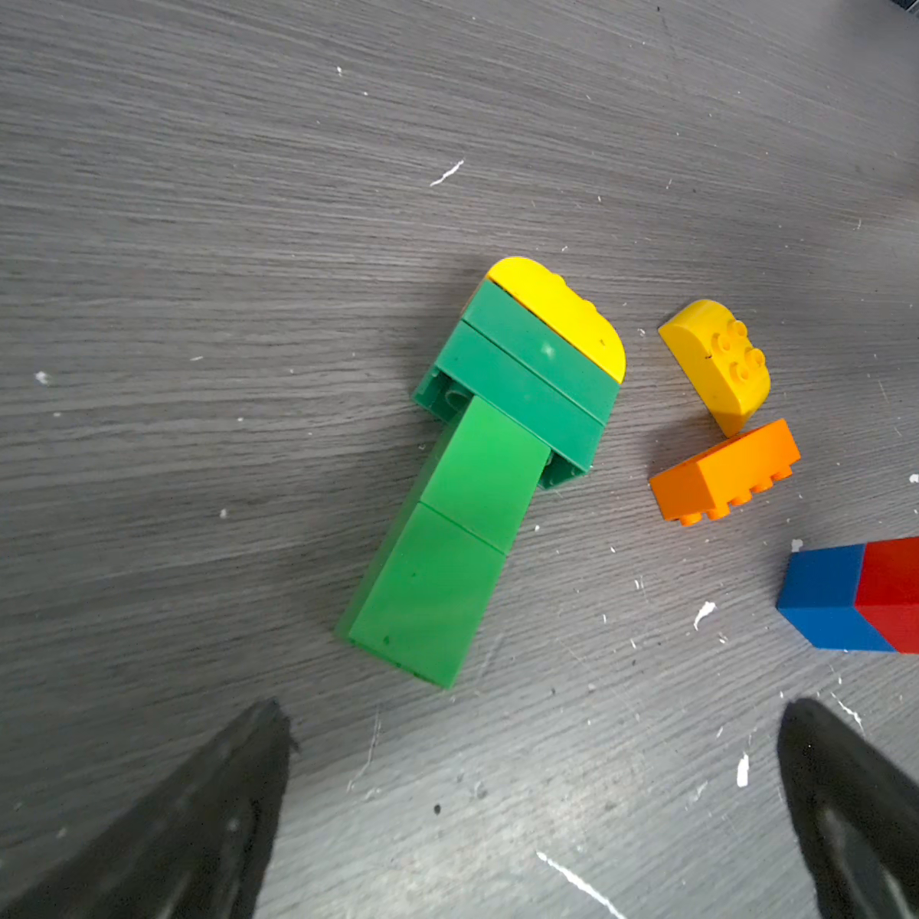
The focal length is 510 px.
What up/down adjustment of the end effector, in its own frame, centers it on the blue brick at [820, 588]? down 7.3 centimeters
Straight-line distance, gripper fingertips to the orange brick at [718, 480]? approximately 13.9 centimeters
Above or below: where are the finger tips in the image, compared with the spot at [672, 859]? above
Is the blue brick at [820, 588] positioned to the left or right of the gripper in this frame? right
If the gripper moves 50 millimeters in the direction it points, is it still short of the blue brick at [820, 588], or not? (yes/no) yes
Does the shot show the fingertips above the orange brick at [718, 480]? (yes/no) no
